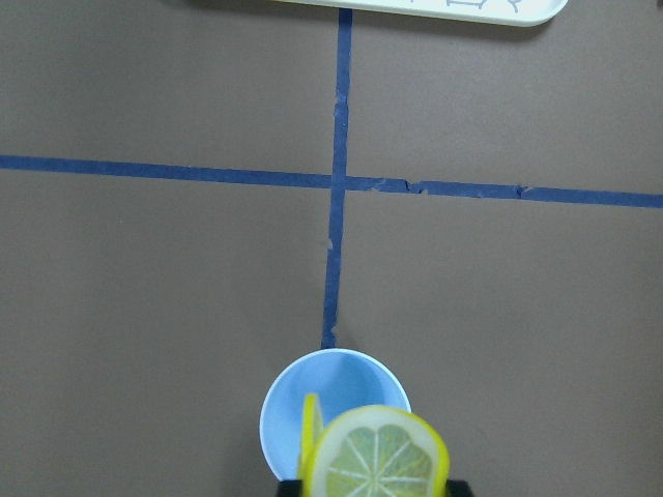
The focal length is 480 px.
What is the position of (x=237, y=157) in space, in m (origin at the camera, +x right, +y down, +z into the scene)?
(-0.067, -0.063, 0.339)

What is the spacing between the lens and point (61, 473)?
1.040ft

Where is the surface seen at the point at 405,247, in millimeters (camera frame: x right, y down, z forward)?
(50, 1, 332)

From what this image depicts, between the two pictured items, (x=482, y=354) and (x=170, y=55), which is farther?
(x=170, y=55)

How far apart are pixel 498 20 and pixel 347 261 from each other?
20.6 cm

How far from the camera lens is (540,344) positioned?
32.6 centimetres

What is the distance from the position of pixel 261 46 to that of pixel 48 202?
0.615 feet

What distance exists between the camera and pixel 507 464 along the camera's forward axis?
317mm

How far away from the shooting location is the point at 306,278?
33.0 centimetres

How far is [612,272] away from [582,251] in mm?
25

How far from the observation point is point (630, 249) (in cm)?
33.3

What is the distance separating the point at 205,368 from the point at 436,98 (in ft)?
0.813

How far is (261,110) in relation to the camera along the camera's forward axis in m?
0.342

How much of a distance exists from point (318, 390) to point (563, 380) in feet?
0.542

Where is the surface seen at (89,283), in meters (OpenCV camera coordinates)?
(-0.167, 0.025, 0.330)

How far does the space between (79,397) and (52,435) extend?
30 millimetres

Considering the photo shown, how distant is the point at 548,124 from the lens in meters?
0.341

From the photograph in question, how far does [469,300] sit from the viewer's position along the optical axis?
1.078 ft

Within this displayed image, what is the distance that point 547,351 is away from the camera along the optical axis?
32.5cm
